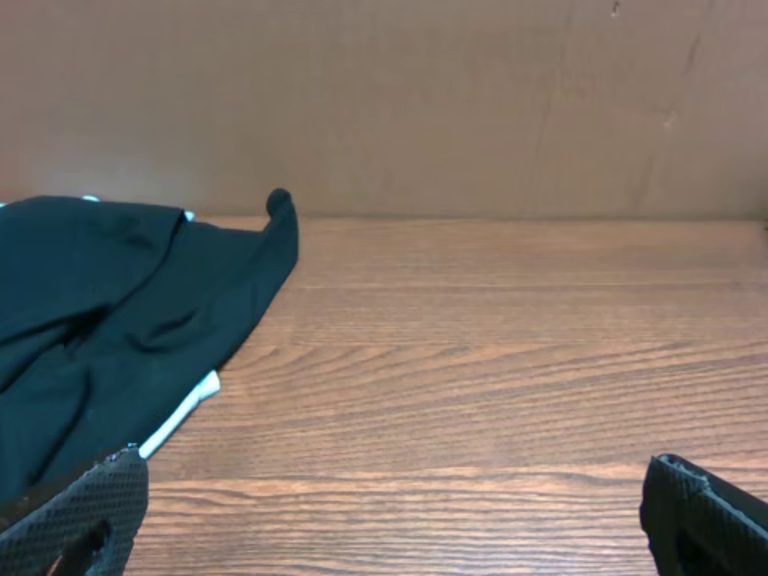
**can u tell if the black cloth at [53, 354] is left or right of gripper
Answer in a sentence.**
To reach the black cloth at [53, 354], the hand has to go left.

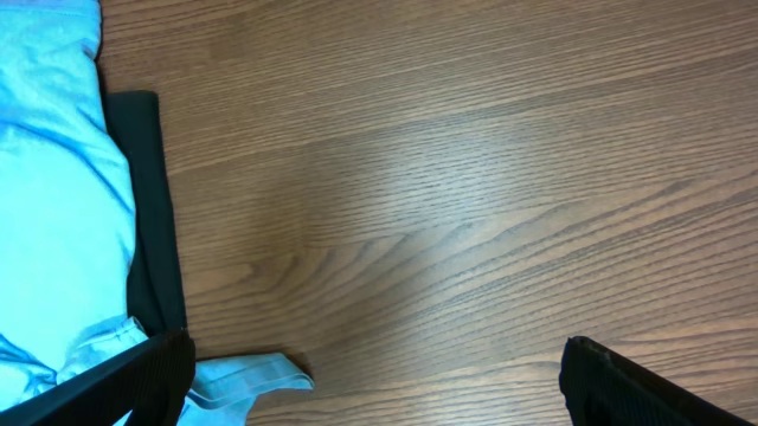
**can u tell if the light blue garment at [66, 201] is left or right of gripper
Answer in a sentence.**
To reach the light blue garment at [66, 201], the hand has to go left.

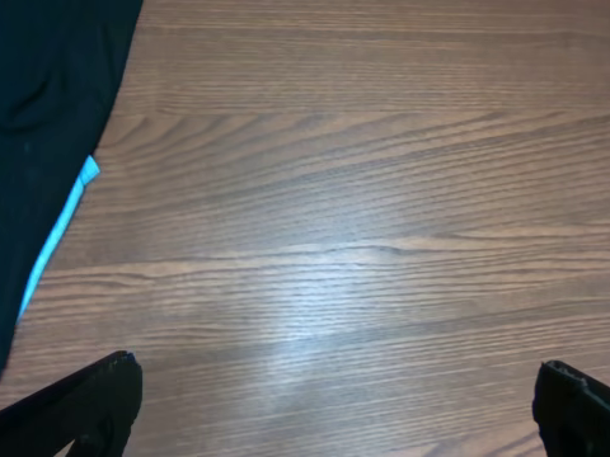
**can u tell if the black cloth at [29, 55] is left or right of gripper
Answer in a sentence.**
To reach the black cloth at [29, 55], the hand has to go left.

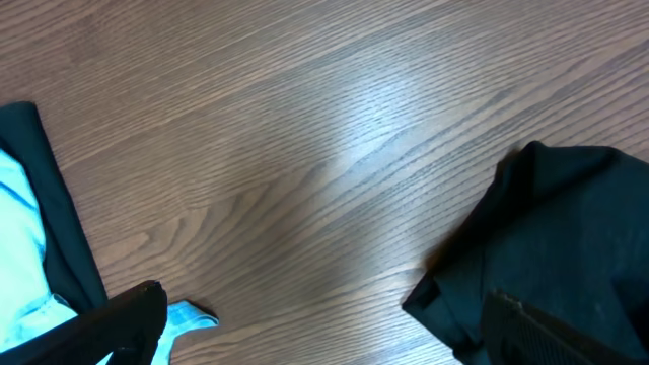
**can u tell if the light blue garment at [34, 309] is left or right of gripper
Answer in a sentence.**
To reach the light blue garment at [34, 309], the hand has to go left.

